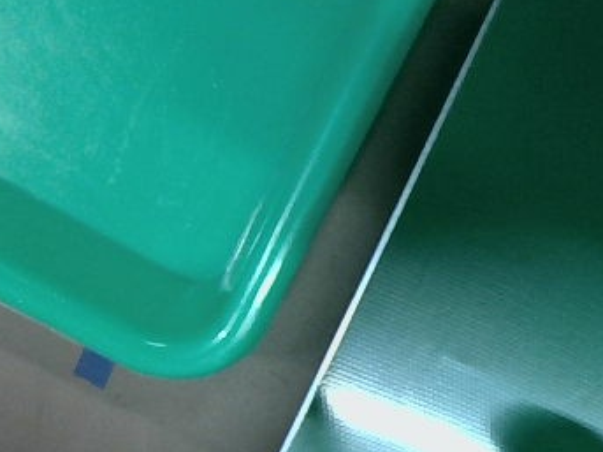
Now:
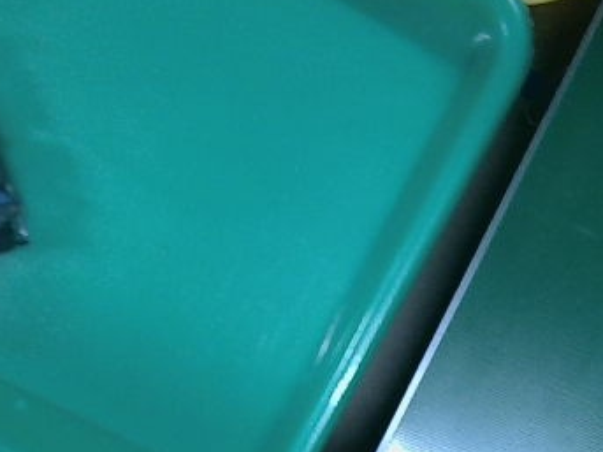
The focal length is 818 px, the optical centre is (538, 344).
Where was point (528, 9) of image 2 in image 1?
out of view
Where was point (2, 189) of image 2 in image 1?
out of view
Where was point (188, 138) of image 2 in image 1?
out of view
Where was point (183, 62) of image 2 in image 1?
out of view
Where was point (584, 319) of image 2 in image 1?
out of view
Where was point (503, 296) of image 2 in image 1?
out of view
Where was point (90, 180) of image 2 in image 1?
out of view
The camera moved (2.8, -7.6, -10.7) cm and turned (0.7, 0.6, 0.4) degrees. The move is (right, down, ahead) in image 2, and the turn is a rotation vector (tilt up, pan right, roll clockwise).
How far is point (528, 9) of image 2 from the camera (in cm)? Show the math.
In image 1: out of view, so can't triangulate
Estimated depth ≈ 28.5 cm
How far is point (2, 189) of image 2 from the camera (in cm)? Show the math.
In image 1: out of view, so can't triangulate
Estimated depth ≈ 30.5 cm
